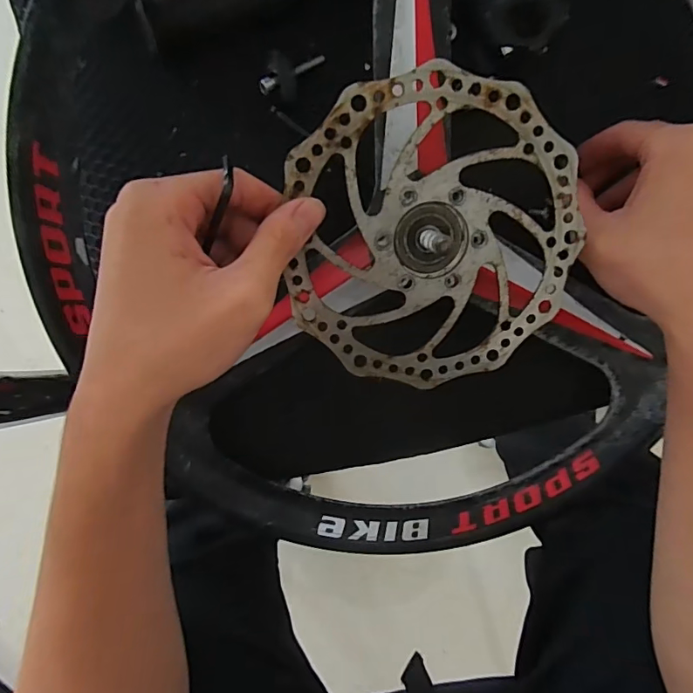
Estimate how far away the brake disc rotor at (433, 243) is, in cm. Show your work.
Edge pixels: (433, 59), (433, 388)
Physical span: about 16.4 cm
Span in pixels = 388 - 59 = 329 px
Focal length: about 490 px
Depth = focal length * physical span / span in pixels = 490 * 16.4 / 329 = 24.4 cm
